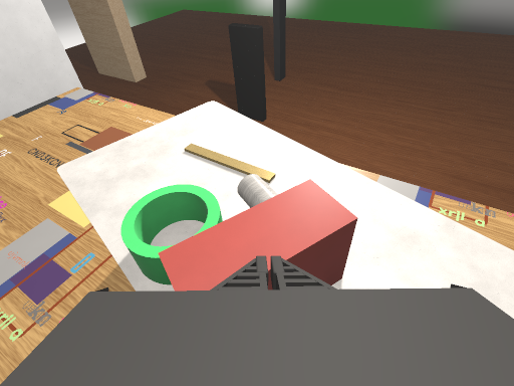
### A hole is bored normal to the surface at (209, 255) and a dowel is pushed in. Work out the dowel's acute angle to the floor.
90°.

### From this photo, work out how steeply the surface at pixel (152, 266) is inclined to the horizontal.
90°.

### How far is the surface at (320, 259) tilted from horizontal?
90°.

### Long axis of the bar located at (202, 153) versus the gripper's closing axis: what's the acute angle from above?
34°.

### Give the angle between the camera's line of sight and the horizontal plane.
43°.

